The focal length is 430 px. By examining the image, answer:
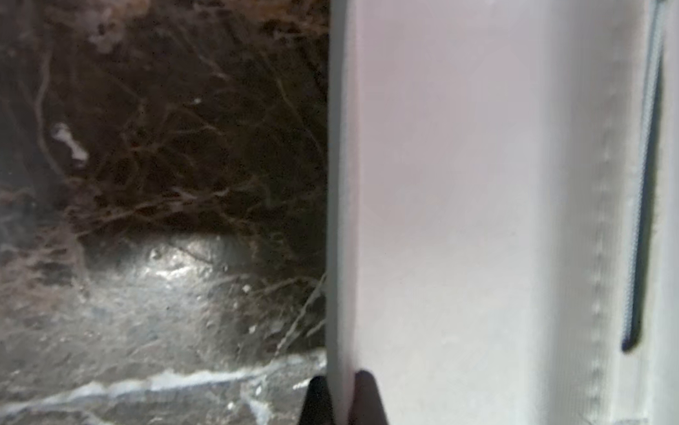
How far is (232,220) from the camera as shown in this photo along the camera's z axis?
11.9 cm

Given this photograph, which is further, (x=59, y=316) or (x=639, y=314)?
(x=639, y=314)

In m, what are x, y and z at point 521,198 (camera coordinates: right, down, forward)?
(0.050, -0.005, 0.121)

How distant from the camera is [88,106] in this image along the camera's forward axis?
0.299ft

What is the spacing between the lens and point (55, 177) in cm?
9.5

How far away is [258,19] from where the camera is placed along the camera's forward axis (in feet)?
0.33

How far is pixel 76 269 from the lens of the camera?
10.5 cm

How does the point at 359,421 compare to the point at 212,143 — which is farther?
the point at 212,143

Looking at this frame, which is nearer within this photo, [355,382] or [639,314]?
[355,382]

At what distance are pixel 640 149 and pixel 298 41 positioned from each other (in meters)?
0.09

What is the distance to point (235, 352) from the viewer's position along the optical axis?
137 millimetres

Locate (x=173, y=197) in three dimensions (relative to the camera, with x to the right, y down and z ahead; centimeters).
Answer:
(-4.2, -0.4, 10.8)

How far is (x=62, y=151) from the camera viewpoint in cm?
9.3

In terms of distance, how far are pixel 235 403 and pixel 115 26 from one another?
11.0 centimetres

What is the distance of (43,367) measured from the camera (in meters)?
0.11

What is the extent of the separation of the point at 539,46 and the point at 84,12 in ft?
0.35

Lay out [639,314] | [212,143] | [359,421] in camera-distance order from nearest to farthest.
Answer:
1. [359,421]
2. [212,143]
3. [639,314]

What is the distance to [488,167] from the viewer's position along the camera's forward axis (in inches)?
4.64

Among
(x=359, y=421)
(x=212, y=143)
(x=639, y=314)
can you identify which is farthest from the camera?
(x=639, y=314)

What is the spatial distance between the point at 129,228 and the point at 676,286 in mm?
149

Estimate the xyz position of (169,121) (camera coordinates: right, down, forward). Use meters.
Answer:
(-0.040, -0.020, 0.100)

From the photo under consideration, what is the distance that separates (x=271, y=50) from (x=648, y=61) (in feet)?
0.32

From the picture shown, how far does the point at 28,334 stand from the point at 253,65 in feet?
0.26
